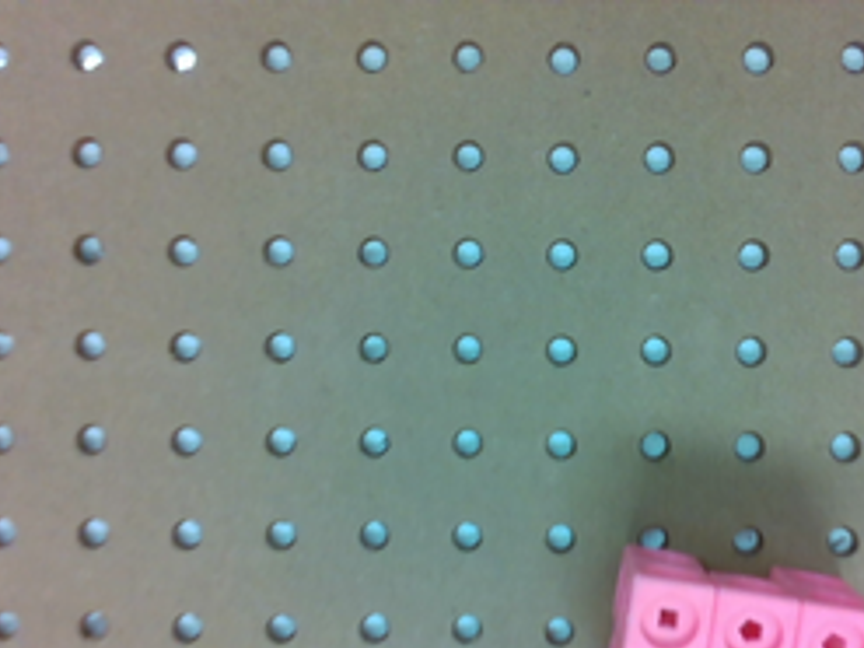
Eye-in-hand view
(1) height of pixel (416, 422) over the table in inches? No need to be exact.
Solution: approximately 0 inches
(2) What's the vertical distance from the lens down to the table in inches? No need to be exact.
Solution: approximately 11 inches
